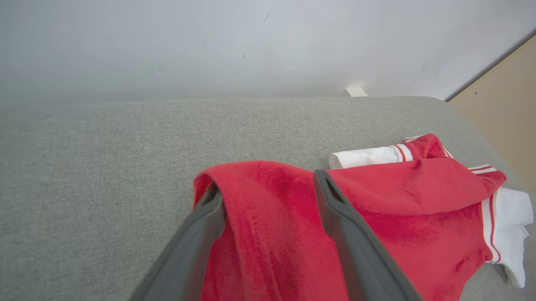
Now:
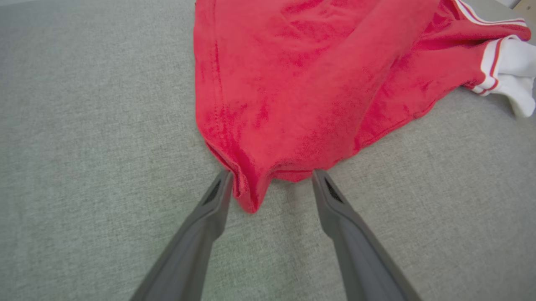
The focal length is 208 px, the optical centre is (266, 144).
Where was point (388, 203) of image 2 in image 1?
out of view
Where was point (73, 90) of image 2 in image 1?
out of view
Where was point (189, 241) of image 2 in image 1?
on the gripper
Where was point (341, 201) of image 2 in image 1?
on the gripper
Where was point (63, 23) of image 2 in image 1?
out of view
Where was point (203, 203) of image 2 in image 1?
on the gripper
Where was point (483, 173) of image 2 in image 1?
out of view
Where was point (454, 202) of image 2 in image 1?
out of view
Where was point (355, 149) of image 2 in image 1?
out of view
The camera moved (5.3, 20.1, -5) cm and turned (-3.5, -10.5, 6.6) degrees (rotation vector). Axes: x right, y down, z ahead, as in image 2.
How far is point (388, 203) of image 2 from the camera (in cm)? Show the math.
In image 1: out of view, so can't triangulate
Estimated depth ≈ 12.8 cm
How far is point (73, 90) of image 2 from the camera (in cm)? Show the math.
In image 1: out of view, so can't triangulate
Estimated depth ≈ 14.3 cm
